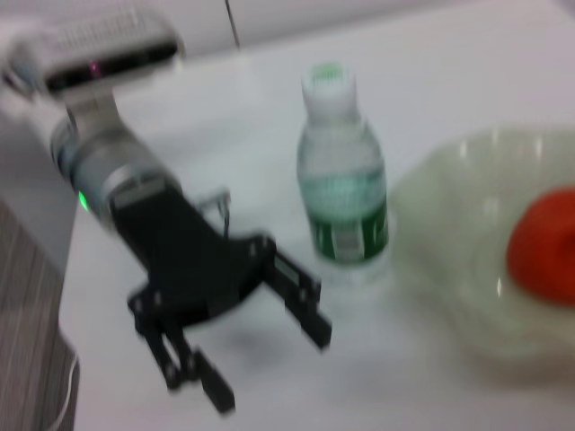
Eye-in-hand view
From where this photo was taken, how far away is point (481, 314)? ~38.7 cm
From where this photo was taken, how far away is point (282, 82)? ~66.4 cm
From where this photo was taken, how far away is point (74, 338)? ~43.3 cm
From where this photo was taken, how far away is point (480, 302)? ~39.4 cm
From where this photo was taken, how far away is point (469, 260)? ~42.1 cm
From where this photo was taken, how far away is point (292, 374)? ~37.9 cm
